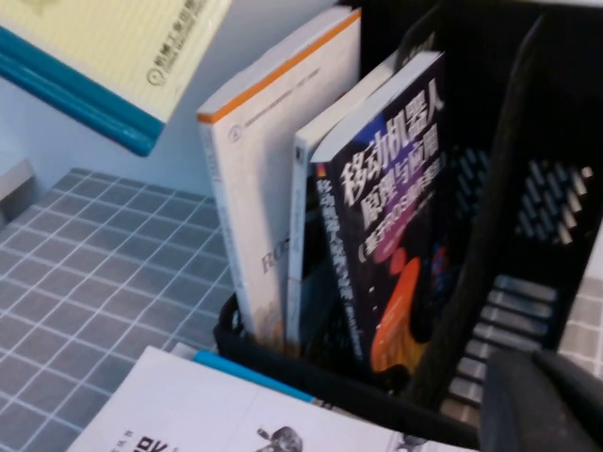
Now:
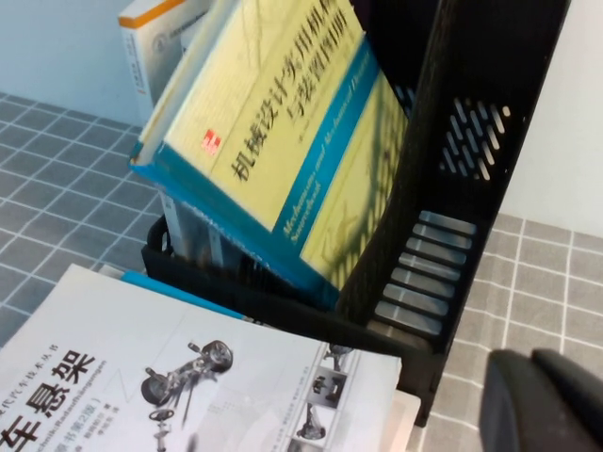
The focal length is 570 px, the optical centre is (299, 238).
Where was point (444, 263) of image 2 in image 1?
[523, 333]
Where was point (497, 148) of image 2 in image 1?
[578, 210]
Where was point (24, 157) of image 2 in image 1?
[107, 233]
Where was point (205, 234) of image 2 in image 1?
[276, 310]
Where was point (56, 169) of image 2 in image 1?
[135, 244]
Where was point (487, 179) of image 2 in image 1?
[568, 242]
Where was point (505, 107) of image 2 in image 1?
[586, 168]
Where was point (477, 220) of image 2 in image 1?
[557, 285]
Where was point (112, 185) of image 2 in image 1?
[187, 257]
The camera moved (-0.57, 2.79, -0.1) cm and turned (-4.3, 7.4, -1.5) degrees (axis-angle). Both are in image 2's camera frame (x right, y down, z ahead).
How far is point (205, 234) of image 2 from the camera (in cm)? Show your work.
In image 1: (276, 310)
Lens distortion: small
With the camera's turn undone = (276, 310) rotated by (4.3, -7.4, 1.5) degrees = (200, 266)
Disparity in y = 266 − 234 = 32 px
Pixels from centre = 266 − 238 = 28 px
Depth = (focal length × move down − pixels from centre × move ahead) / disparity = (570 × 2.79 − 28 × (-0.1)) / 32 = (1590.3 − (-2.8)) / 32 = 1593.1 / 32 = 49.8 cm
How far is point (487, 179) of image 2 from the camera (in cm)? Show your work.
In image 1: (568, 242)
Lens distortion: small
With the camera's turn undone = (568, 242) rotated by (4.3, -7.4, 1.5) degrees = (483, 206)
Disparity in y = 206 − 179 = 27 px
Pixels from centre = 206 − 238 = -32 px
Depth = (focal length × move down − pixels from centre × move ahead) / disparity = (570 × 2.79 − (-32) × (-0.1)) / 27 = (1590.3 − 3.2) / 27 = 1587.1 / 27 = 58.8 cm
